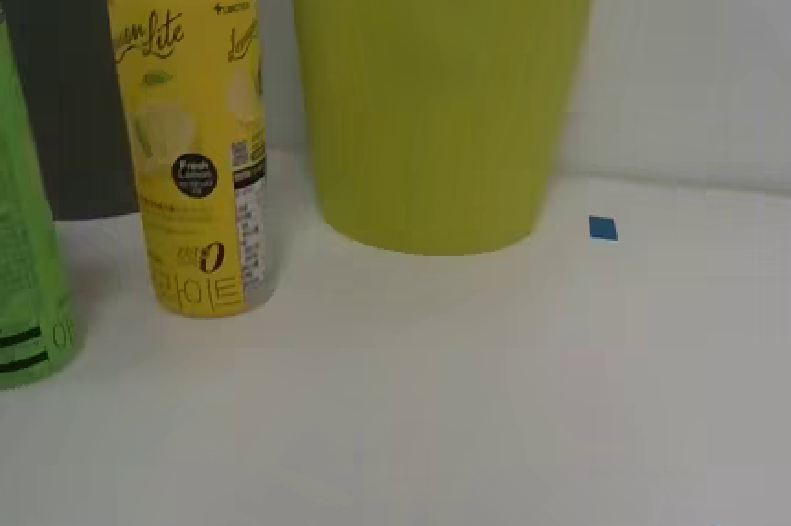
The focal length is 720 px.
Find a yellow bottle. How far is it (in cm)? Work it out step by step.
Pixel: (190, 109)
Endpoints: (119, 86), (259, 71)
Size in pixels = √((259 - 119)² + (86 - 71)²) = 141 px
True size ≈ 6.2 cm
Depth = focal length × true size / size in pixels = 720 × 6.2 / 141 = 31.7 cm
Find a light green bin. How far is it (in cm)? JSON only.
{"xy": [444, 19], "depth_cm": 37.2}
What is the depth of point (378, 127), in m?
0.413
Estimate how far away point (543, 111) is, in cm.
43.0
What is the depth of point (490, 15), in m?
0.374
